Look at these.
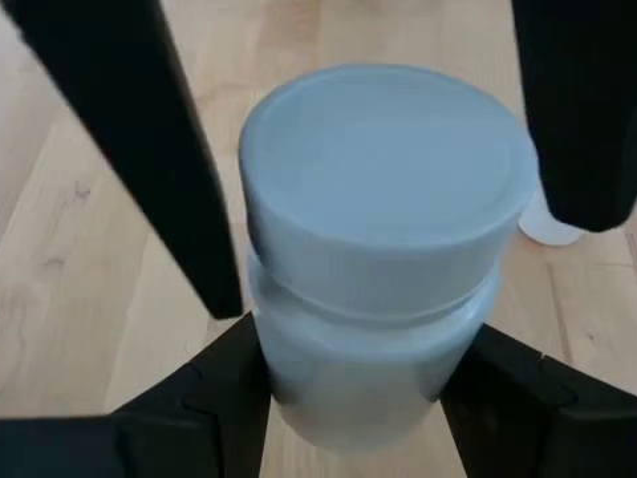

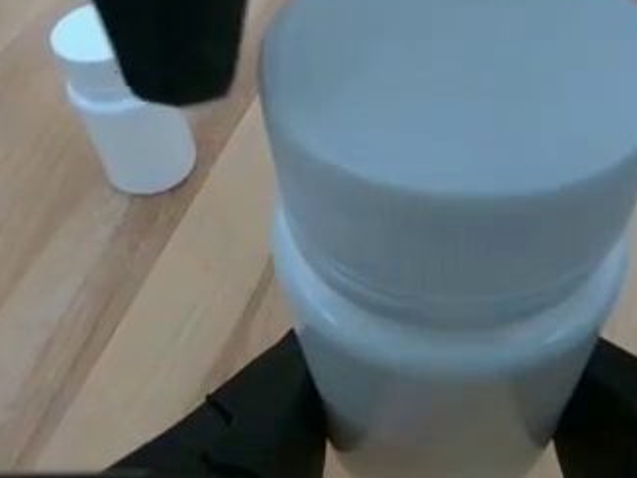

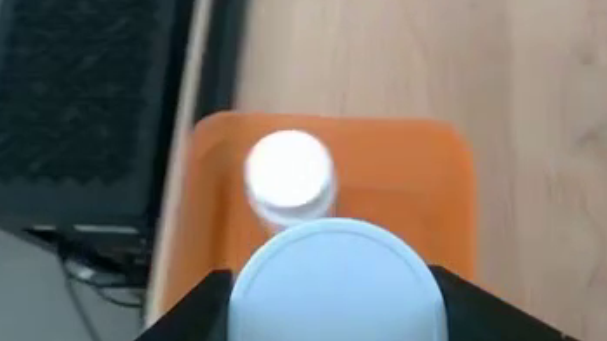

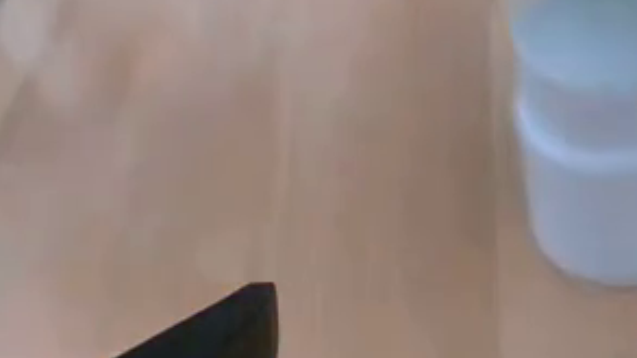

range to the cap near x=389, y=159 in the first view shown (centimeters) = 5
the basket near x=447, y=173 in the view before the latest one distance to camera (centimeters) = 27
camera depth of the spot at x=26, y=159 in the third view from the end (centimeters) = 30
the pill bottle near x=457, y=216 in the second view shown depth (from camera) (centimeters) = 5
